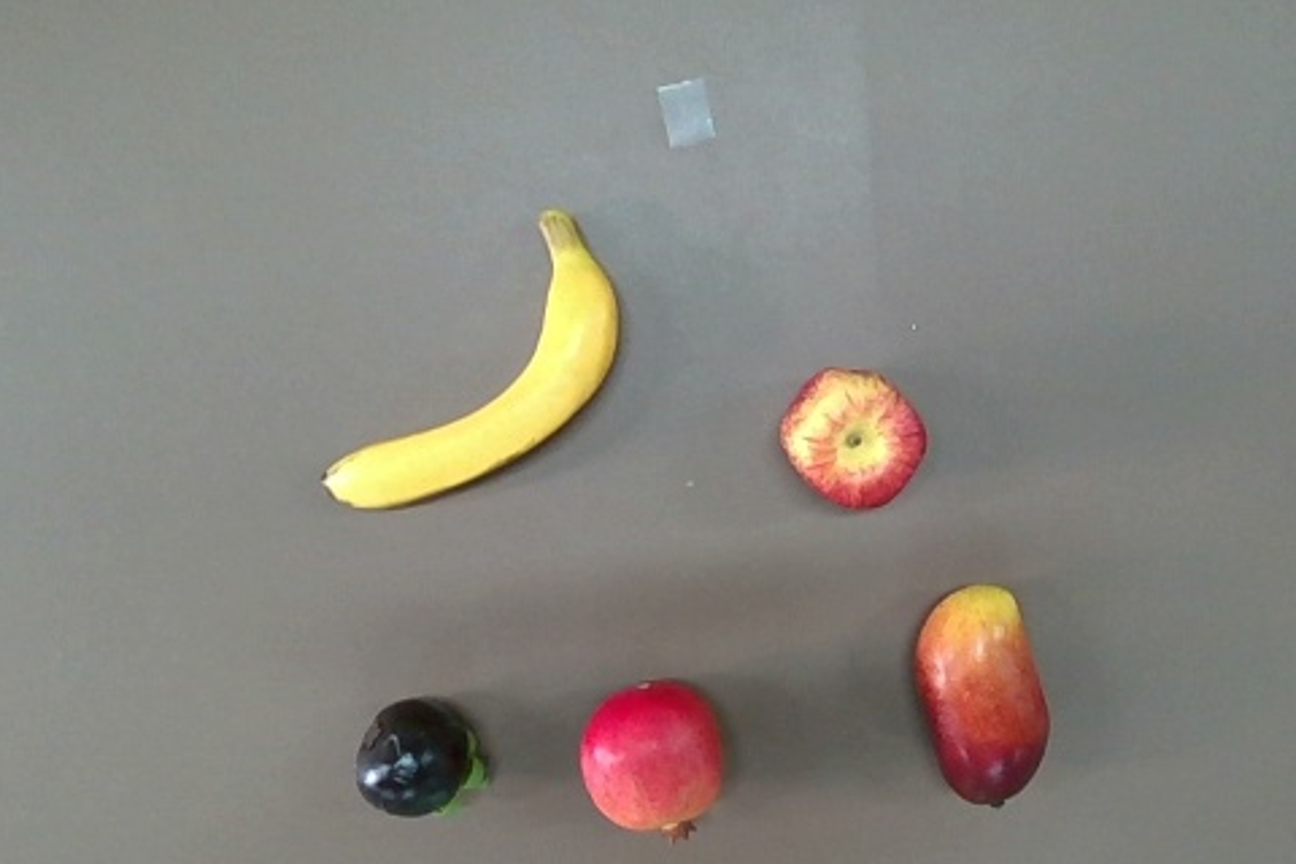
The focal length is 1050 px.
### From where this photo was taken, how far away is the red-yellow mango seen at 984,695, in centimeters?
~54.7 centimeters.

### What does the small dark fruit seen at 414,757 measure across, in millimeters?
~71 millimeters.

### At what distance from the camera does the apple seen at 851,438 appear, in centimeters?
~50.7 centimeters.

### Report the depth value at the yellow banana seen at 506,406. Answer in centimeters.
~53.4 centimeters.

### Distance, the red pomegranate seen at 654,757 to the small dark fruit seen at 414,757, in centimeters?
~12.8 centimeters.

